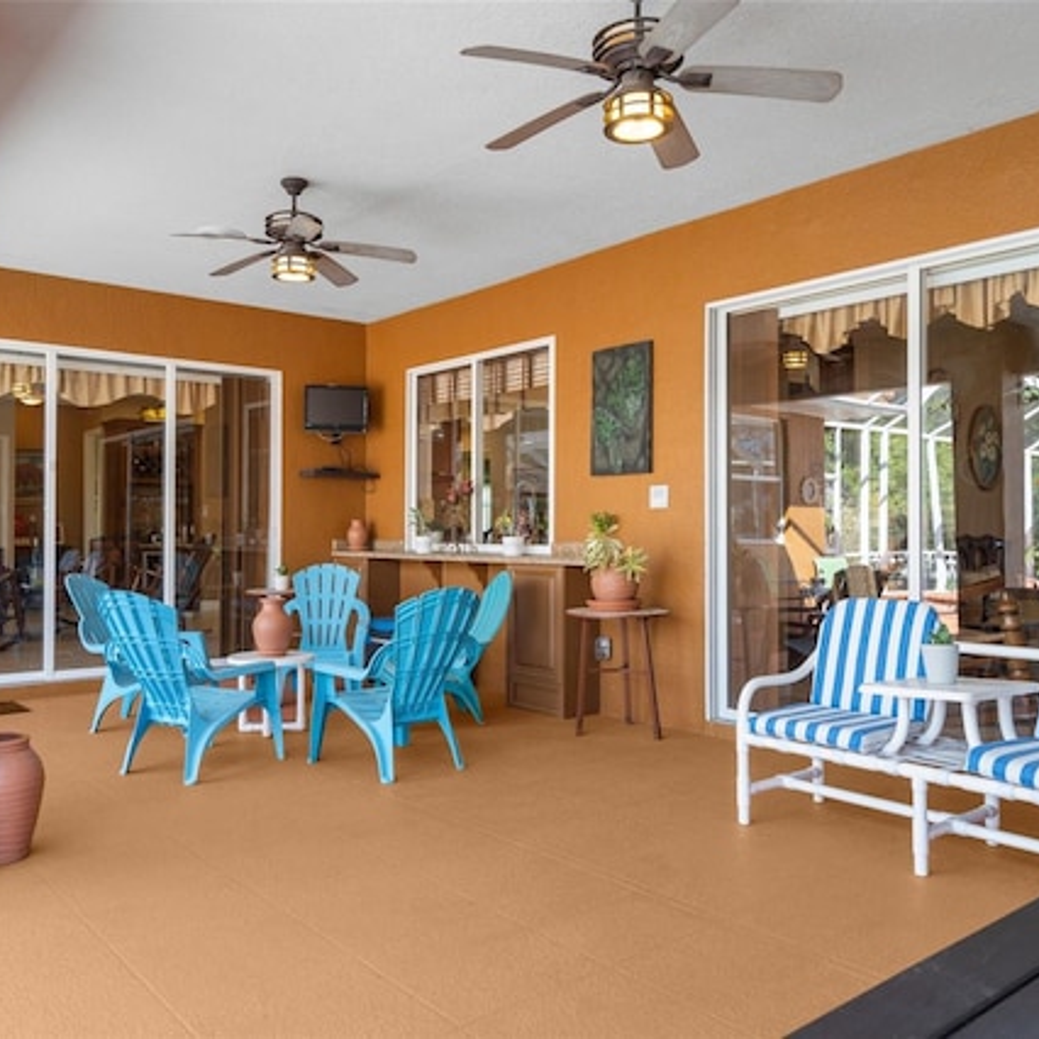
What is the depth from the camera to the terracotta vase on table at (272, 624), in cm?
505.9
